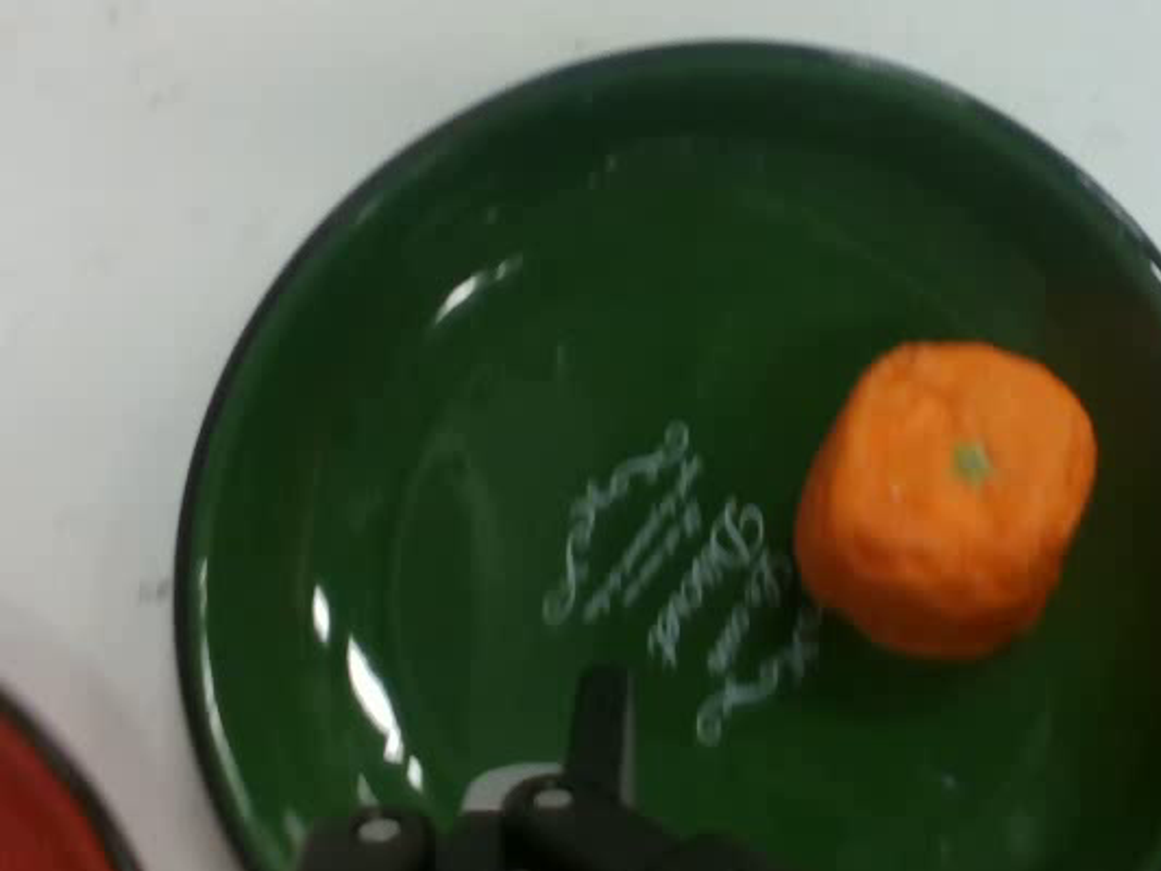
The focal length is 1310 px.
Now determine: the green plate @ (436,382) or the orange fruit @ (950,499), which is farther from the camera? The green plate is the farther one.
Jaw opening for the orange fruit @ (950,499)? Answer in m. Approximately 0.052m.
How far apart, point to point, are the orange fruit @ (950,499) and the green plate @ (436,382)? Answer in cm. It's about 13.0cm.
